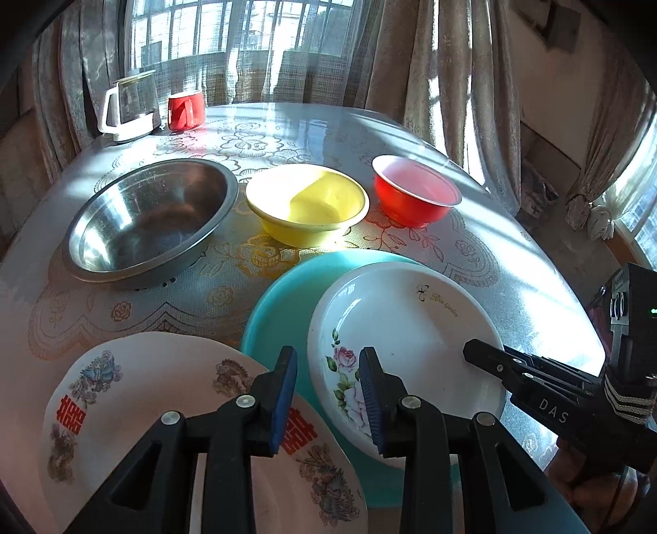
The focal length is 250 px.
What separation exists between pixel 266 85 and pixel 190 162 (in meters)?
0.838

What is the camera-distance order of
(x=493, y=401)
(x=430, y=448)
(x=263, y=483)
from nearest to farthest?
(x=430, y=448)
(x=263, y=483)
(x=493, y=401)

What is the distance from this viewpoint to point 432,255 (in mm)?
263

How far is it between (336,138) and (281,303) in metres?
0.416

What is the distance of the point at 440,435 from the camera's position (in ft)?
0.194

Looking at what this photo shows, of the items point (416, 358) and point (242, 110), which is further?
point (242, 110)

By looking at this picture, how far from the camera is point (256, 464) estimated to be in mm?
110

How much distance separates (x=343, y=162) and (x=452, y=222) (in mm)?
195

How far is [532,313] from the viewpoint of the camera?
0.240m

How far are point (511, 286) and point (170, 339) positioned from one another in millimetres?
355

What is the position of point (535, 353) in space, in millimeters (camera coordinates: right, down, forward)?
(232, 74, 202)

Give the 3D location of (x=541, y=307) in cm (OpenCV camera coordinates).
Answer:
(29.3, 2.8, 25.1)

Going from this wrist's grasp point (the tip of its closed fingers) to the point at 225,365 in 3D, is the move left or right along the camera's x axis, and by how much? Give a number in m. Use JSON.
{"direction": "left", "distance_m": 0.054}

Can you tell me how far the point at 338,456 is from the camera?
0.101 metres

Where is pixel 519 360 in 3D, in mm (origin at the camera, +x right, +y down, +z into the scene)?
(134, 51, 132)

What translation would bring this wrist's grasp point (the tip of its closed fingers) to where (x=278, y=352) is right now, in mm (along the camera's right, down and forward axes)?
(-32, 8, 31)

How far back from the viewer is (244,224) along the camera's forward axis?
0.245 m

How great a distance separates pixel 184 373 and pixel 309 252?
0.153 meters

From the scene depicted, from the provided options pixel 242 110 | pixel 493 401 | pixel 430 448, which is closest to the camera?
pixel 430 448

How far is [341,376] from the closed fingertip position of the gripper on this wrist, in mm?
26

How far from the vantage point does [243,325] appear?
176 millimetres

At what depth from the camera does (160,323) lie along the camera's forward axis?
16.3 cm

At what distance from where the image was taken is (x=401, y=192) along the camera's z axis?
239 millimetres

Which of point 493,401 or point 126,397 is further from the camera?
point 493,401

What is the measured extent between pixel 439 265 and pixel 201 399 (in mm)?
252

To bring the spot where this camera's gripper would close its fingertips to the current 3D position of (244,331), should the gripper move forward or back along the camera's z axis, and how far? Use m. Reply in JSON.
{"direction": "forward", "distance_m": 0.027}

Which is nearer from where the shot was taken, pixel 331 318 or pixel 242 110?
pixel 331 318
